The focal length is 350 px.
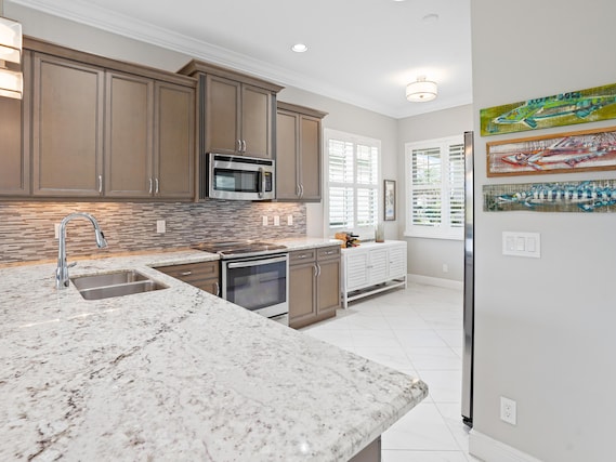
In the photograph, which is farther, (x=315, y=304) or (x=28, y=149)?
(x=315, y=304)

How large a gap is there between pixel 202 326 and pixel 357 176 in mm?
4576

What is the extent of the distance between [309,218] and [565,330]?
3359mm

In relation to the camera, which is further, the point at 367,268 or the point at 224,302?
the point at 367,268

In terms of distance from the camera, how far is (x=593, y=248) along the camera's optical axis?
5.14ft

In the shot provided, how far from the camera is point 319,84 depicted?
4.78 meters

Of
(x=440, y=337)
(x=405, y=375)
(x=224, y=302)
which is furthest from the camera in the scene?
(x=440, y=337)

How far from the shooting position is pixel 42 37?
276 cm

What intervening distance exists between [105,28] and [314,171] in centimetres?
250

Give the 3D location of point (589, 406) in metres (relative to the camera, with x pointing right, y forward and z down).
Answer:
(1.25, 1.56, 0.78)

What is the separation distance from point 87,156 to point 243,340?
7.87 ft

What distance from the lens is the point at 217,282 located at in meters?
3.00

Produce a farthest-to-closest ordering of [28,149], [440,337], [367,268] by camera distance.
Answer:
1. [367,268]
2. [440,337]
3. [28,149]

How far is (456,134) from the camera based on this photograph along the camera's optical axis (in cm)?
553

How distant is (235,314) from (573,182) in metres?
1.60

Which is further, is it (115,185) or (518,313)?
(115,185)

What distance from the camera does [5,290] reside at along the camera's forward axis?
63.6 inches

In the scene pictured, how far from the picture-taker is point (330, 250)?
412cm

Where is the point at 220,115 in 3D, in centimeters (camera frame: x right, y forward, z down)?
(-84, 332, -110)

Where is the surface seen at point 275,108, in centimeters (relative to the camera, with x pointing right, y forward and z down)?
(-35, 378, -132)

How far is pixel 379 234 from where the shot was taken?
5.48 m

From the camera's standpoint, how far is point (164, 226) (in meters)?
3.35

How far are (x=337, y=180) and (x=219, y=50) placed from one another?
2.27 meters
